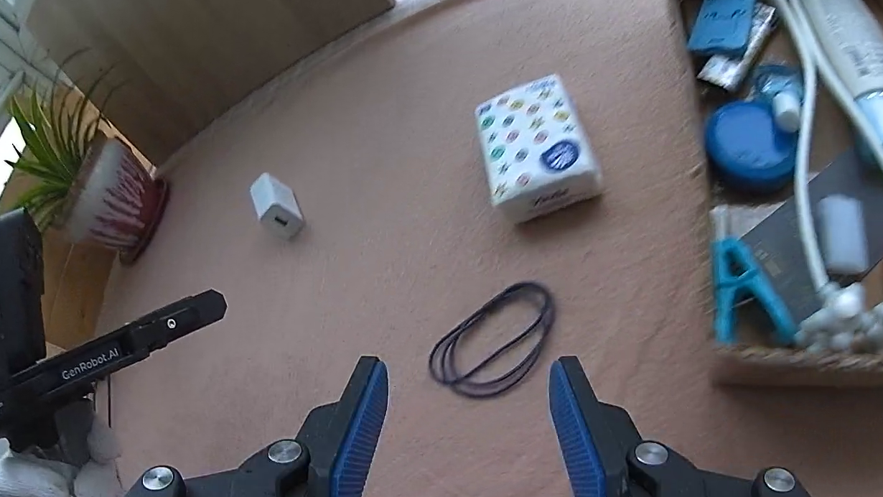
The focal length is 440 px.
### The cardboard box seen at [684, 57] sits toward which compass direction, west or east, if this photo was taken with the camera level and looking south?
west

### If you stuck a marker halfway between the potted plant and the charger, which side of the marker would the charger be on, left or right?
right

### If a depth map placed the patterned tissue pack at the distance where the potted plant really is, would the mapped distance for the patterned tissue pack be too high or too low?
too high

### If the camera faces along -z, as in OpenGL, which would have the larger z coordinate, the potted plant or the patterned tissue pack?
the patterned tissue pack

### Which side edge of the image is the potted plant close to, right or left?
left

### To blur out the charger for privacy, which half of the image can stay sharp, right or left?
right

